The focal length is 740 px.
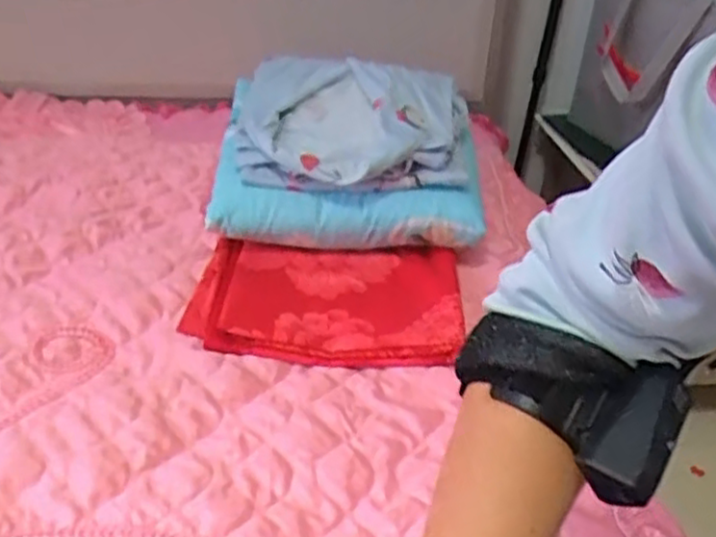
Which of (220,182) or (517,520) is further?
(220,182)

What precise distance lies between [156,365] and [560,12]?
1.01 m

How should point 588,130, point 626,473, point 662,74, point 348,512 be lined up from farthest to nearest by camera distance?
point 588,130
point 662,74
point 348,512
point 626,473

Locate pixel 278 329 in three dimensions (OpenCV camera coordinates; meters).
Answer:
(-0.091, 0.070, 0.843)

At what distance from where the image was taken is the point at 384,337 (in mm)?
828

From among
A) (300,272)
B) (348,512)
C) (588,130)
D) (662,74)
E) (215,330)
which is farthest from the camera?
(588,130)

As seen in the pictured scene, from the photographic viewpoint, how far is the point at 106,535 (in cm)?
64.4

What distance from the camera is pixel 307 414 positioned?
762mm

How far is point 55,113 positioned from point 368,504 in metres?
0.96

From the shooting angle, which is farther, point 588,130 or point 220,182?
point 588,130

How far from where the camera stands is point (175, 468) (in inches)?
27.62

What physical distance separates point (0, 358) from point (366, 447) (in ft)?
1.38

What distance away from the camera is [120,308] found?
877 mm

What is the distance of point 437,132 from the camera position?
931 mm

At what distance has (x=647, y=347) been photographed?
1.171 ft

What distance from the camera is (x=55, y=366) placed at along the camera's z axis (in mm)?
819

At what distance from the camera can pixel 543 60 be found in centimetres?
143.3

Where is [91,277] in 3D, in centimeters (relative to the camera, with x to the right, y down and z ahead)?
(-33.8, 1.2, 93.6)

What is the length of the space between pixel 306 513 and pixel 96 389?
26.7 centimetres

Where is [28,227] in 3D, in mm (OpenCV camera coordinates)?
(-451, -56, 1008)

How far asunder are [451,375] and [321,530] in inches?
8.80

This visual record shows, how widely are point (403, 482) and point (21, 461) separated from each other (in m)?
0.37

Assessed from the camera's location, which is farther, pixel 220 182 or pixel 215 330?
pixel 220 182
